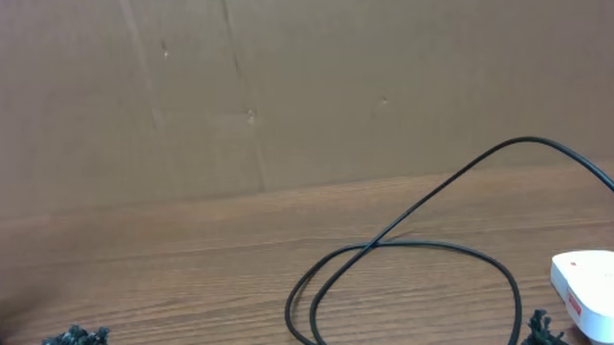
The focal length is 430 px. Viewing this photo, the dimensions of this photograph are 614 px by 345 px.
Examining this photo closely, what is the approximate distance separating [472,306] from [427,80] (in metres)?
0.323

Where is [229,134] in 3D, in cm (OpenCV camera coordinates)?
(-11.4, -5.5, 64.1)

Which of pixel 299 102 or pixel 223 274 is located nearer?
pixel 223 274

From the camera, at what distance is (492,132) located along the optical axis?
1.921ft

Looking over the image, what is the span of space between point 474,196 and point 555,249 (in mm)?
137

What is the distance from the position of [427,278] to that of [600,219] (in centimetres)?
20.3

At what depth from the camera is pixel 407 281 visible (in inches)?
15.73

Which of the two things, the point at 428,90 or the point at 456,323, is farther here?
the point at 428,90

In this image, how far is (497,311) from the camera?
342 mm

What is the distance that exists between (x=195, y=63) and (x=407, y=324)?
17.74 inches

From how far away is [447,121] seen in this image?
23.19 inches

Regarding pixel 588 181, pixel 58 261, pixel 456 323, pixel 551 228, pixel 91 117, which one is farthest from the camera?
pixel 91 117

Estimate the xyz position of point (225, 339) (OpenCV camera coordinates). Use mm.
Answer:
(-71, 147, 371)

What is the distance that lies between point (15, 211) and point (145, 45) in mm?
397

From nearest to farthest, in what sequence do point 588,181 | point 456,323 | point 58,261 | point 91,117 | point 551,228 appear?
1. point 456,323
2. point 551,228
3. point 588,181
4. point 58,261
5. point 91,117

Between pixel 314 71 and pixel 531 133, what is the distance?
309 millimetres

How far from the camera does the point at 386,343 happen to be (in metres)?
0.332

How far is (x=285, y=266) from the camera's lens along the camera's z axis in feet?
1.503

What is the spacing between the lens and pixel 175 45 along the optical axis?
60.3 cm

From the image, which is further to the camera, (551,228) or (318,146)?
(318,146)

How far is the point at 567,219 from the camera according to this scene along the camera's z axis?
17.56 inches

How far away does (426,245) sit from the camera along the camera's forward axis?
1.471ft

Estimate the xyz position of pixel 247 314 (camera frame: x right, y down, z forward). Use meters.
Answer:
(-0.056, 0.133, 0.396)
